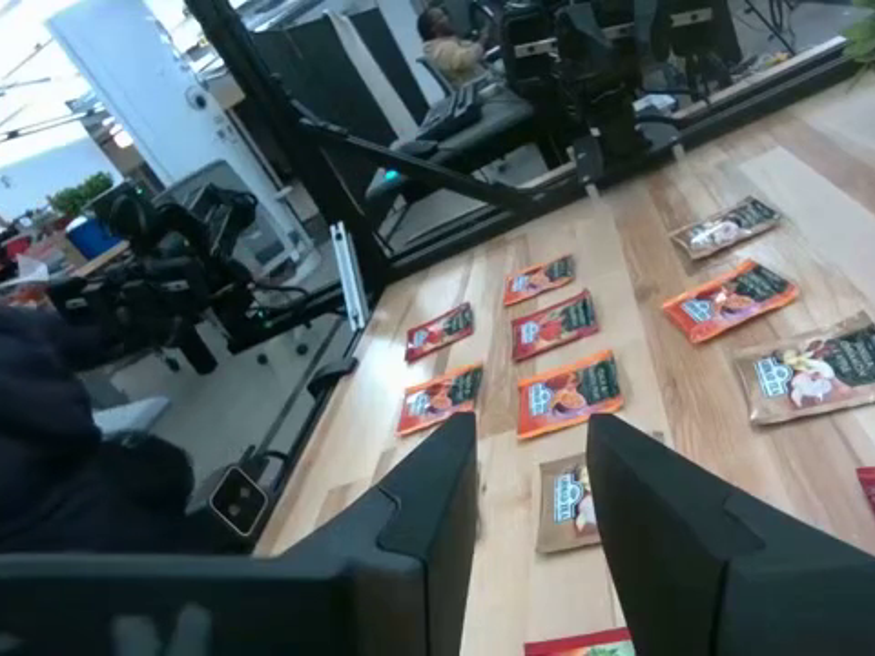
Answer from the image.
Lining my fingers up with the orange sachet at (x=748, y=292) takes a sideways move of 18cm right.
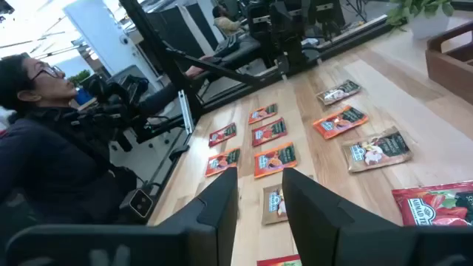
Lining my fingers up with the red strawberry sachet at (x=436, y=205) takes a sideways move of 18cm right.
